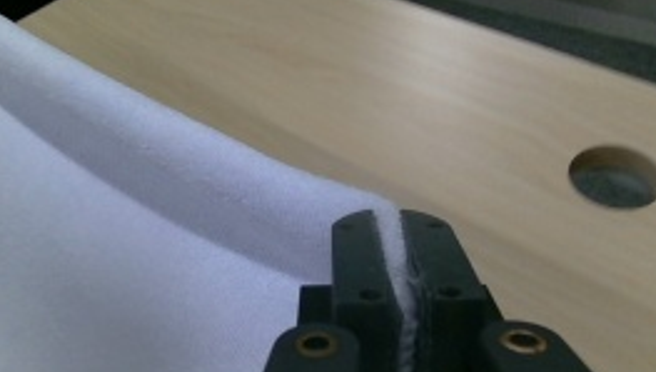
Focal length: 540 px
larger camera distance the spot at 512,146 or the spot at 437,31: spot at 437,31
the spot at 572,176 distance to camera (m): 0.307
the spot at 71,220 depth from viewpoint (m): 0.197
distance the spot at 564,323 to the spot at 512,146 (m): 0.120
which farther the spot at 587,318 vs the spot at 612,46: spot at 612,46
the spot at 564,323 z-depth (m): 0.249
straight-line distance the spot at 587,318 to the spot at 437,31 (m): 0.254
